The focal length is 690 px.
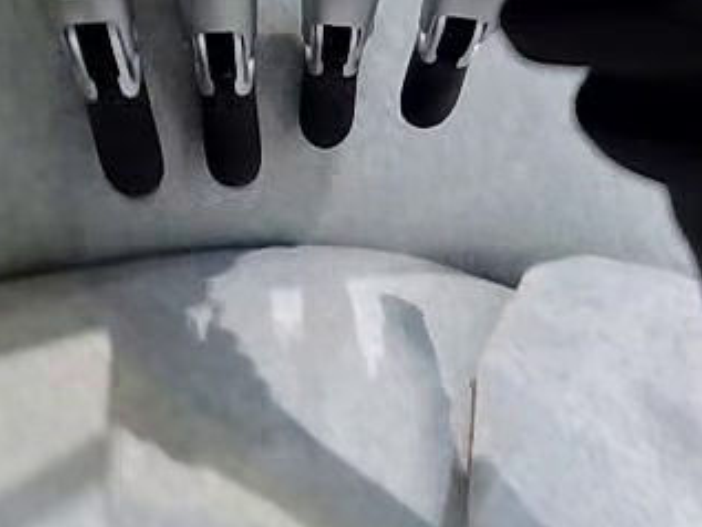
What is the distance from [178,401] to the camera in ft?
0.414

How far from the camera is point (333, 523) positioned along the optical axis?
11.8cm

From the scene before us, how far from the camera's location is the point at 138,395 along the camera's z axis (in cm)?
12.7

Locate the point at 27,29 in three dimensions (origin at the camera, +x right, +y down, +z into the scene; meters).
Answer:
(-0.057, -0.041, 0.117)

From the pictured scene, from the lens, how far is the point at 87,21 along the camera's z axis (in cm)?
10.8

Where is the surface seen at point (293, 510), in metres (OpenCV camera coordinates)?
(-0.010, 0.042, 0.118)

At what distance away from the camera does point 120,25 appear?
0.113 meters

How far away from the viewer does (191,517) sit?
4.53 inches

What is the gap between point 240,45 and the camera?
0.131 metres

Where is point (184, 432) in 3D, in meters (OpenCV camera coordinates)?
(-0.030, 0.031, 0.123)

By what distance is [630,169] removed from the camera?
0.235 ft

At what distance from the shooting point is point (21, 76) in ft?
0.394
